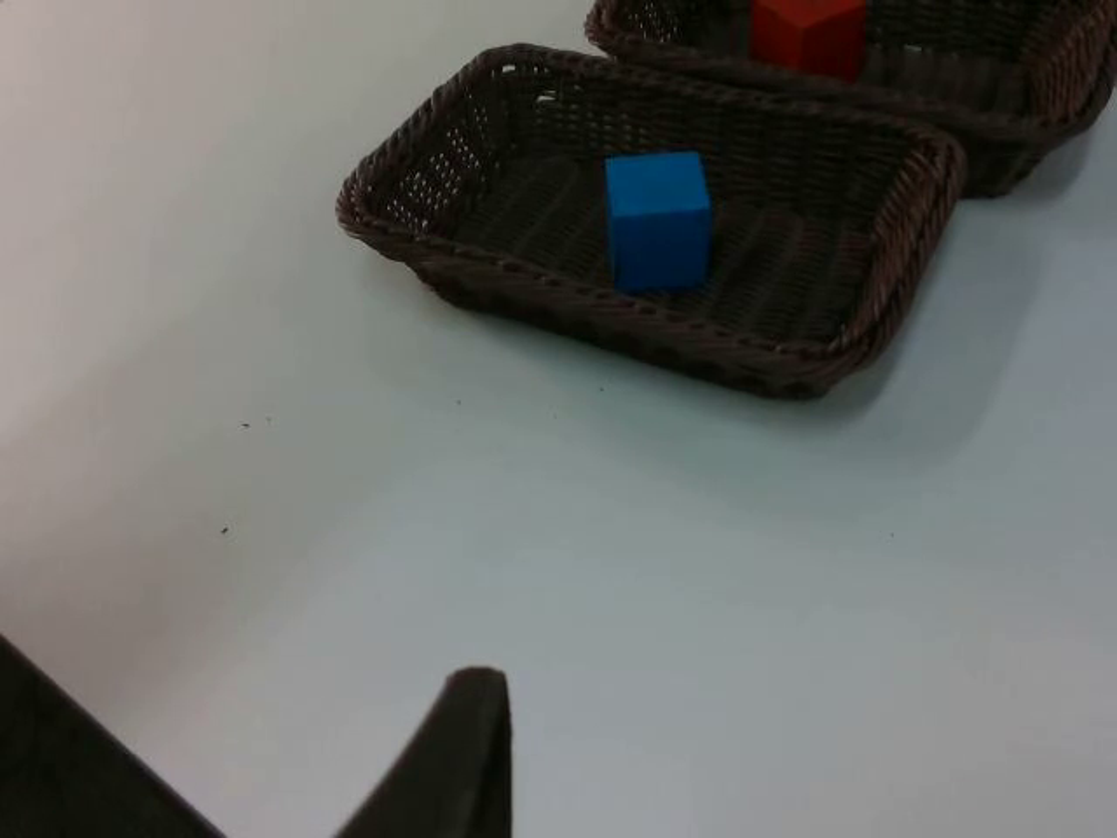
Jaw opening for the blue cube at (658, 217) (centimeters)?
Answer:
Around 5.1cm, I'd say.
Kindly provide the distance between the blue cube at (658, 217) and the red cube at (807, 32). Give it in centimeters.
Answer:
Best guess: 18.2cm.
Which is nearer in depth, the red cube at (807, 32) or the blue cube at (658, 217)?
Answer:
Pretty sure it's the blue cube.
